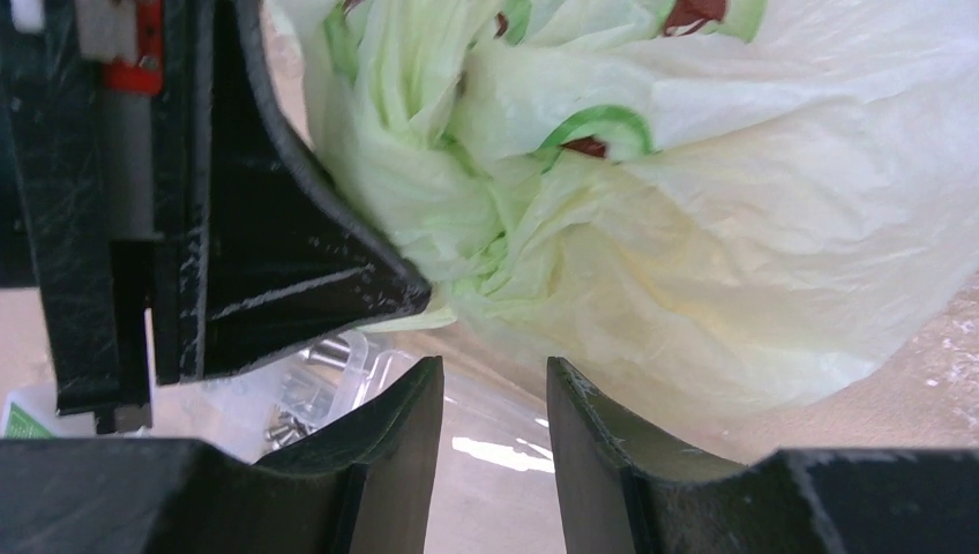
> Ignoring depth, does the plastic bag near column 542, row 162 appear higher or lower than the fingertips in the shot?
higher
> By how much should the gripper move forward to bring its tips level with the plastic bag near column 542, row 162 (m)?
0.044 meters
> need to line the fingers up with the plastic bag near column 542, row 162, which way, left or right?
right
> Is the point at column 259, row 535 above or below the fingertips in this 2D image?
below
